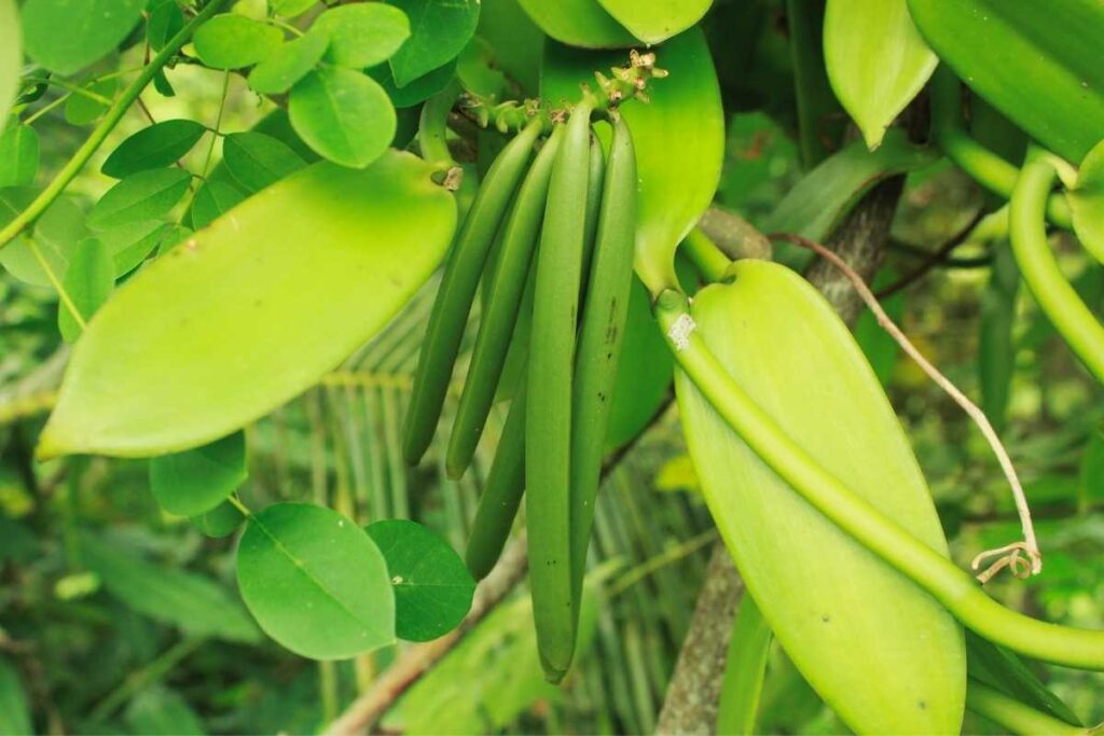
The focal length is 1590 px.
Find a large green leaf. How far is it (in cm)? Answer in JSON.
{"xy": [251, 310], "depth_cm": 44.4}
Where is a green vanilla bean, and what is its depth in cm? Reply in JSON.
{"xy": [556, 399], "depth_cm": 46.8}
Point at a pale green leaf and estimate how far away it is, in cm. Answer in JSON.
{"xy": [316, 582], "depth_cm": 46.1}
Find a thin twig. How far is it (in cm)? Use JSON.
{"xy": [963, 402], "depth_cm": 52.5}
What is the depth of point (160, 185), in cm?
52.1
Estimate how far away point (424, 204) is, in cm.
47.4
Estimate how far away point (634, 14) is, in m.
0.50
